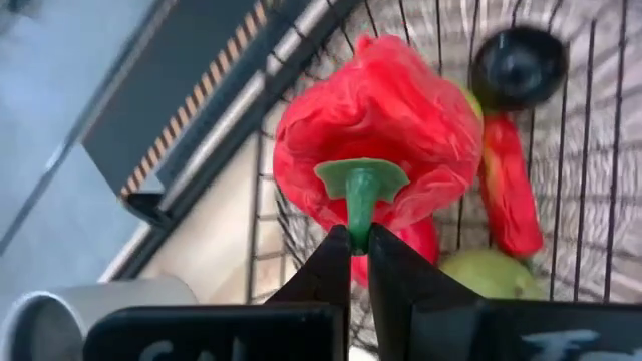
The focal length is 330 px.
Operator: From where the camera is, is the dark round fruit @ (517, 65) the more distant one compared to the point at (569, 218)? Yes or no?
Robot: no
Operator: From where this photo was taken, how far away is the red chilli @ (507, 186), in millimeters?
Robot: 242 mm from the camera.
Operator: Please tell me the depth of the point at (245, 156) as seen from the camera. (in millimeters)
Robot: Somewhere near 380 mm.
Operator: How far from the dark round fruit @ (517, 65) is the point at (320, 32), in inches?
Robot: It's about 7.7 in.
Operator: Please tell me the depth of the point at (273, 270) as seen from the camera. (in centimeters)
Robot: About 36.2 cm from the camera.
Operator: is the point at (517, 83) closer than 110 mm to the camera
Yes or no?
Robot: no
